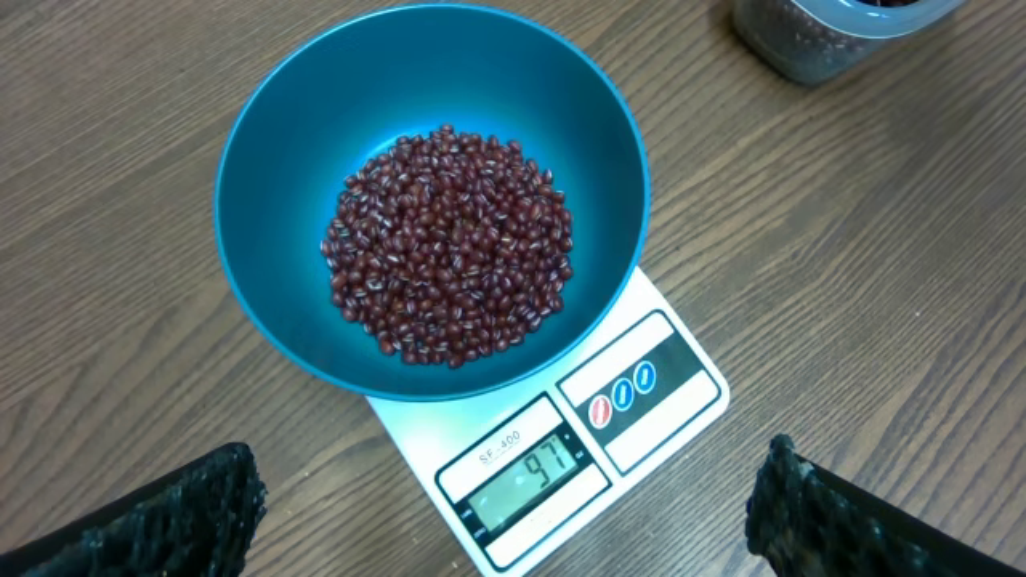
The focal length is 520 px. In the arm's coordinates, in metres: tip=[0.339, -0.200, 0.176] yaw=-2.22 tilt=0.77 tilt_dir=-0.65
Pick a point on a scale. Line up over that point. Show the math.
Scale: pixel (525, 454)
Going straight down, the gripper lands at: (510, 465)
Gap right in the image ≈ 0.006 m
Gap up in the image ≈ 0.005 m
Image right, in the arm's axes = (cos(yaw), sin(yaw)) = (cos(-2.22), sin(-2.22)) = (-0.605, -0.797)
Image up, in the arm's axes = (-sin(yaw), cos(yaw)) = (0.797, -0.605)
Move = gap right × image right + gap up × image up = 0.006 × (-0.605, -0.797) + 0.005 × (0.797, -0.605) = (0.000, -0.008) m
Goal = tip + move = (0.339, -0.200) + (0.000, -0.008) = (0.339, -0.208) m
Distance to move = √(0.000² + (-0.008)²) = 0.008 m
Lined up to begin with (within 0.02 m)? 0.008 < 0.02, so yes
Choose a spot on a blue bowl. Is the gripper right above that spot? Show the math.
Blue bowl: pixel (419, 66)
Going straight down, the gripper lands at: (510, 465)
Gap right in the image ≈ -0.046 m
Gap up in the image ≈ 0.180 m
Image right, in the arm's axes = (cos(yaw), sin(yaw)) = (cos(-2.22), sin(-2.22)) = (-0.605, -0.797)
Image up, in the arm's axes = (-sin(yaw), cos(yaw)) = (0.797, -0.605)
Move = gap right × image right + gap up × image up = -0.046 × (-0.605, -0.797) + 0.180 × (0.797, -0.605) = (0.171, -0.072) m
Goal = tip + move = (0.339, -0.200) + (0.171, -0.072) = (0.510, -0.272) m
Distance to move = √(0.171² + (-0.072)²) = 0.186 m
Lined up (within 0.02 m)? 0.186 ≥ 0.02, so no
